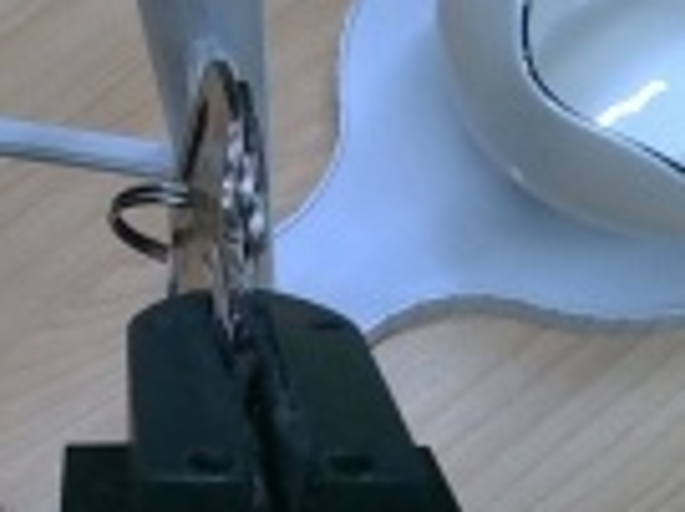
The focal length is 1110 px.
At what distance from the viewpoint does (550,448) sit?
0.350 metres

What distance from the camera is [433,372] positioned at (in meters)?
0.356

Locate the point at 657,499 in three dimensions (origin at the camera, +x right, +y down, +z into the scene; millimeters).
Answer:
(91, 73, 346)

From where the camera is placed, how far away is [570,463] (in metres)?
0.349

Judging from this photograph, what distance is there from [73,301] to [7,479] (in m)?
0.063

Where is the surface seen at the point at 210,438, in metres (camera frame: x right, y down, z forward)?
(-0.010, 0.014, 0.083)

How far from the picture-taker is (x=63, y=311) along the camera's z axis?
0.357 metres

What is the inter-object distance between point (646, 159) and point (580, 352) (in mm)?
90

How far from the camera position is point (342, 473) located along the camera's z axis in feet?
0.259

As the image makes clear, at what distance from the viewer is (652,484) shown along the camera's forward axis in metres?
0.348

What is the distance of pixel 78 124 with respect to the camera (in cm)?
38.3

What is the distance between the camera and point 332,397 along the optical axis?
9.0 centimetres

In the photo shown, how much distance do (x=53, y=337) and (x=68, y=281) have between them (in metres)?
0.020

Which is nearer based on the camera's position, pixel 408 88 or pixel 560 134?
pixel 560 134

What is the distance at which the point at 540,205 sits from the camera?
0.365 metres

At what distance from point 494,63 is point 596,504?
0.448ft

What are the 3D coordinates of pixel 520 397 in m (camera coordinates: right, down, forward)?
(0.053, 0.044, 0.355)

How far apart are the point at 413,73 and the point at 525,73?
0.306 ft

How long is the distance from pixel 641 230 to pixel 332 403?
0.823 ft

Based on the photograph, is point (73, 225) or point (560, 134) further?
point (73, 225)
